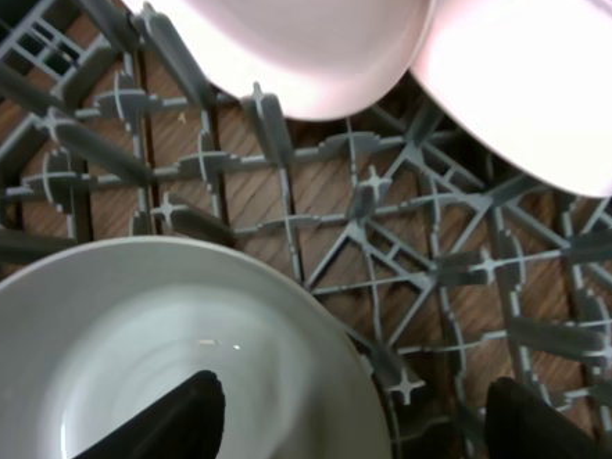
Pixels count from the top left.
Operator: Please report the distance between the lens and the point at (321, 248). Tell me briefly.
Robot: The point at (321, 248) has a depth from the camera of 241 millimeters.
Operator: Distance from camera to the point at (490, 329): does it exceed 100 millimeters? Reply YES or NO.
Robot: YES
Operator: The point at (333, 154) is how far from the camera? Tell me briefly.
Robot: The distance between the lens and the point at (333, 154) is 241 millimeters.
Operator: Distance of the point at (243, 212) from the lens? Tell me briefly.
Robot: The camera is separated from the point at (243, 212) by 250 millimeters.
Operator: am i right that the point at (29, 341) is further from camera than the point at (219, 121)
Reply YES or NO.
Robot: NO
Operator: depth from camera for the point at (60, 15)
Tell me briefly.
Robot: In this image, the depth of the point at (60, 15) is roughly 257 millimeters.
